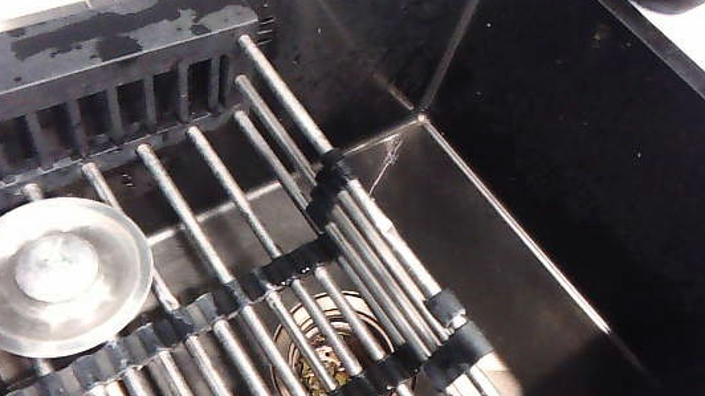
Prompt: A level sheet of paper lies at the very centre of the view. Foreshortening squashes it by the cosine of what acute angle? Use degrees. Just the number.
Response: 39

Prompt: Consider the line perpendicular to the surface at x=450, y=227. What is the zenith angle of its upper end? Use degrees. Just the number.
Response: 5

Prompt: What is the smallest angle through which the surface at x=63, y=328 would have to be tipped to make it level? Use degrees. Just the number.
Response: 9

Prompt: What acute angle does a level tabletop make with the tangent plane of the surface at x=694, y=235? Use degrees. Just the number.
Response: 89

